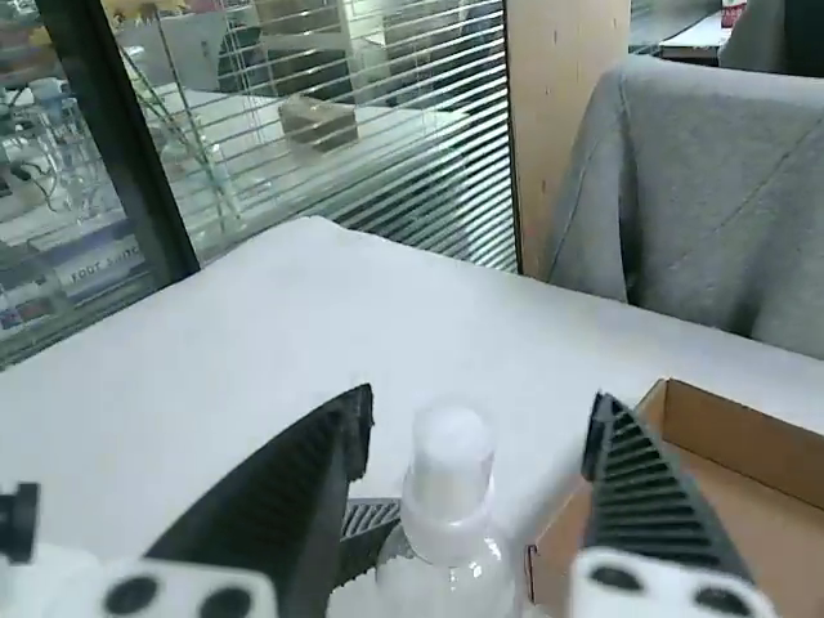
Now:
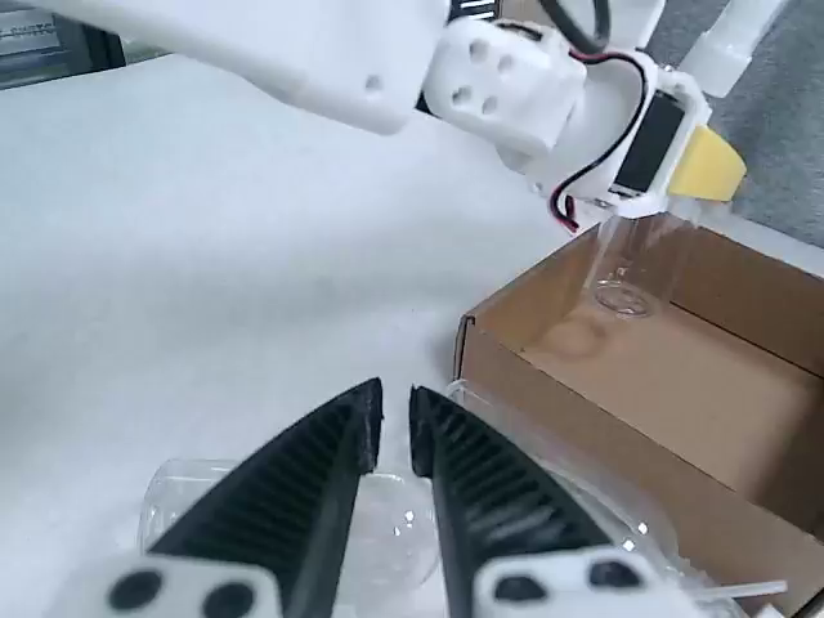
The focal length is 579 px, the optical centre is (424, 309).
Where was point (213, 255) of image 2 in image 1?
hidden
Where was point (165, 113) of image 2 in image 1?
[253, 329]
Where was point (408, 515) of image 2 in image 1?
out of view
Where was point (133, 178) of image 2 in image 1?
[238, 404]
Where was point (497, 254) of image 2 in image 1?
[551, 431]
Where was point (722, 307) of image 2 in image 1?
[761, 470]
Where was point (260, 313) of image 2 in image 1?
hidden
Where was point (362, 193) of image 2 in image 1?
[425, 384]
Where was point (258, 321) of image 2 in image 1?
hidden
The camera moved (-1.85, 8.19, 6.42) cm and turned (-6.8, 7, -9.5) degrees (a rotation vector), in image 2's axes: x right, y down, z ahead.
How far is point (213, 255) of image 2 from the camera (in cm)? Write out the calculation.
Same point in image 1: hidden, so can't triangulate
Estimated depth ≈ 34.6 cm
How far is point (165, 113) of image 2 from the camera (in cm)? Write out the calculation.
Same point in image 1: (253, 329)
Lens distortion: small
With the camera's turn undone = (253, 329) rotated by (6.8, -7, 9.5) degrees = (177, 224)
Disparity in y = 224 - 113 = 111 px
Pixels from centre = 224 - 309 = -85 px
Depth = (focal length × move down - pixels from centre × move ahead) / disparity = (579 × 8.19 - (-85) × 6.42) / 111 = (4742.01 - (-545.7)) / 111 = 5287.71 / 111 = 47.6 cm
